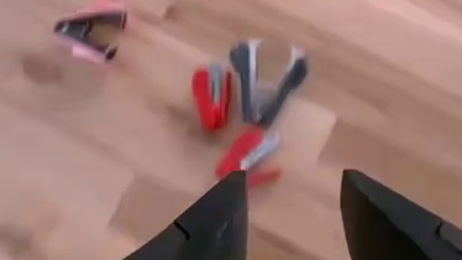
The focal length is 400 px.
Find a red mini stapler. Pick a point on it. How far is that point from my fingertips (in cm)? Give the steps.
Where the fingertips would meet: pixel (299, 186), depth ≈ 10.9 cm
Red mini stapler: pixel (211, 83), depth ≈ 26.9 cm
Ahead = object depth − fingertip depth = 26.9 − 10.9 = 16.0 cm
Right of the fingertips ≈ -4.3 cm
Down from the fingertips ≈ -4.2 cm
Distance = √(ahead² + right² + down²) = √(16.0² + (-4.3)² + (-4.2)²) = 17.1 cm
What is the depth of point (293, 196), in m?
0.261
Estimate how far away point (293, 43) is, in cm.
28.6
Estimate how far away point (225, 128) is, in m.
0.272
